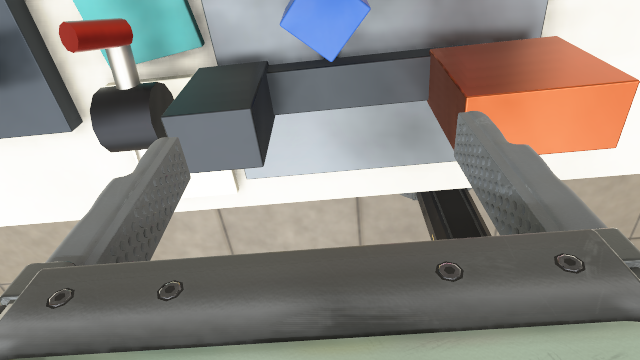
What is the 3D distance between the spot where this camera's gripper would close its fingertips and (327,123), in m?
0.334

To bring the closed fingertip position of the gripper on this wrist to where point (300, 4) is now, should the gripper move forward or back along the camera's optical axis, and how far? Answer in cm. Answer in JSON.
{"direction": "forward", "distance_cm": 18.7}

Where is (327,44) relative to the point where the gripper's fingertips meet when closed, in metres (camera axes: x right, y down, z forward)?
(0.008, -0.112, 0.206)

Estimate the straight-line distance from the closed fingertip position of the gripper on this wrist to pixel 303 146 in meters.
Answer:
0.349

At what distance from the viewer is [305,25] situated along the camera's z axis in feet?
1.181

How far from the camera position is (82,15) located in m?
0.447

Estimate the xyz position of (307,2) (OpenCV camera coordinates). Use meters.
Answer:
(-0.011, -0.156, 0.349)

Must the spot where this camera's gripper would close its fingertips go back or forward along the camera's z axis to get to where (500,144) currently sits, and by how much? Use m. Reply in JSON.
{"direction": "back", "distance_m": 0.034}

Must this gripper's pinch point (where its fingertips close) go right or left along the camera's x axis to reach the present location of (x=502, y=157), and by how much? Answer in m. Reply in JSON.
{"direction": "right", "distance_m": 0.058}

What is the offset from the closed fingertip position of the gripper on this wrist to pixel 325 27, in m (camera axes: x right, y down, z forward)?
(0.006, -0.125, 0.198)

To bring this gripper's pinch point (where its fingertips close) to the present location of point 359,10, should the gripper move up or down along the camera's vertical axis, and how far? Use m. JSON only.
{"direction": "up", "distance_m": 0.137}

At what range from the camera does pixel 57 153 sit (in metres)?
0.564

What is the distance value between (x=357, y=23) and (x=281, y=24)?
0.069m

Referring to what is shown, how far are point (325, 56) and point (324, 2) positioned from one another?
0.047 m

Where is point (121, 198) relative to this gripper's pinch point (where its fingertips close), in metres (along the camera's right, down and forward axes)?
(-0.061, 0.020, -0.040)

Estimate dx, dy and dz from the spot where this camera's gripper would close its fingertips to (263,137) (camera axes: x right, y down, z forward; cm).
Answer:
(-5.3, -2.7, 21.5)

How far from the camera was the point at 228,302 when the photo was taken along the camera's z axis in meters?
0.069

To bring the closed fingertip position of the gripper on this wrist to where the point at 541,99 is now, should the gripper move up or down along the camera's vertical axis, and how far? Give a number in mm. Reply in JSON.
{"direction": "up", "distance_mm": 49}

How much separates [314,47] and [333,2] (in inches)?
1.67

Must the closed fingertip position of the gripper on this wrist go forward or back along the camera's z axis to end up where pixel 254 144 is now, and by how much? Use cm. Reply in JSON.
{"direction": "forward", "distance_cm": 19.2}
